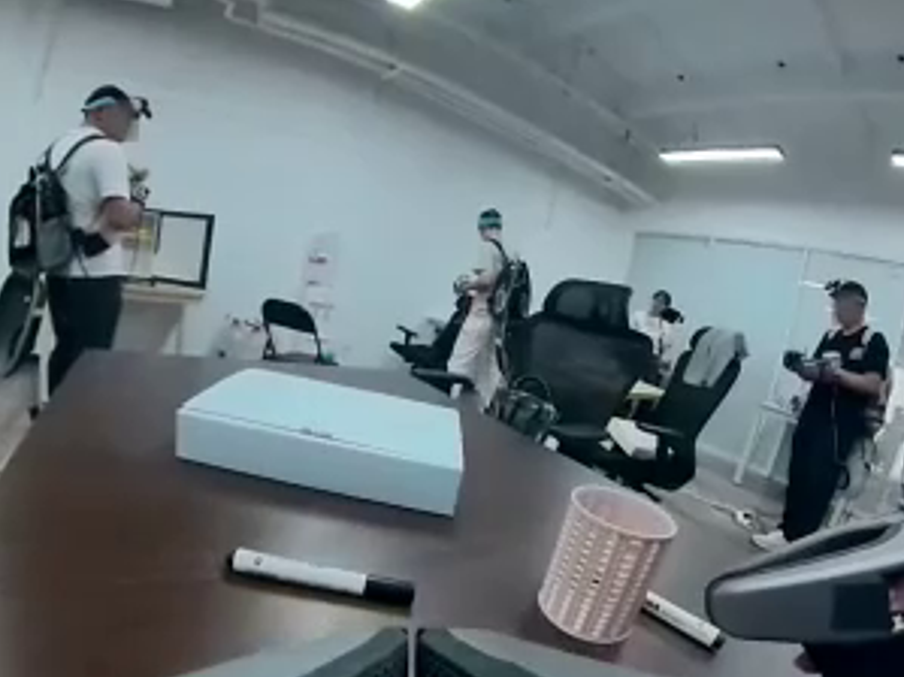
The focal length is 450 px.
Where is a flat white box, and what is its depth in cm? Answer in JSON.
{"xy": [325, 433], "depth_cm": 49.3}
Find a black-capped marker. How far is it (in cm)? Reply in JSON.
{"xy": [318, 581], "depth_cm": 32.6}
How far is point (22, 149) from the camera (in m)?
2.47
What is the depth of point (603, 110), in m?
4.05
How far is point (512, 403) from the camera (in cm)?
154.2
